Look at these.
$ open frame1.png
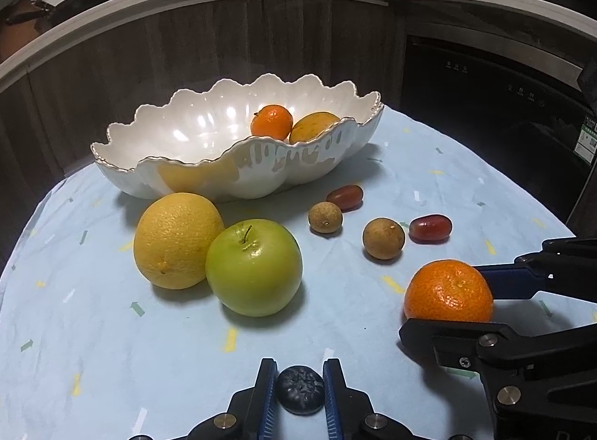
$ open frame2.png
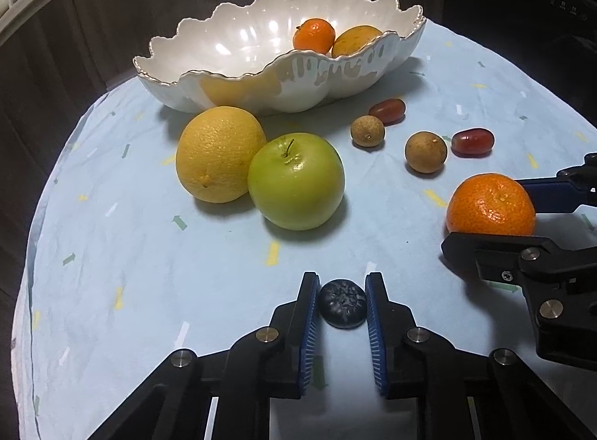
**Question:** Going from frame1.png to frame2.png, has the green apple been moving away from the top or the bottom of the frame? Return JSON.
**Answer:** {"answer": "the bottom"}

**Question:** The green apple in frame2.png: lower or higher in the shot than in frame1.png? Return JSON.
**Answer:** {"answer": "higher"}

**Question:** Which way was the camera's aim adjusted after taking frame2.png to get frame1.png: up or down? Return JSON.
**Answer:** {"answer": "up"}

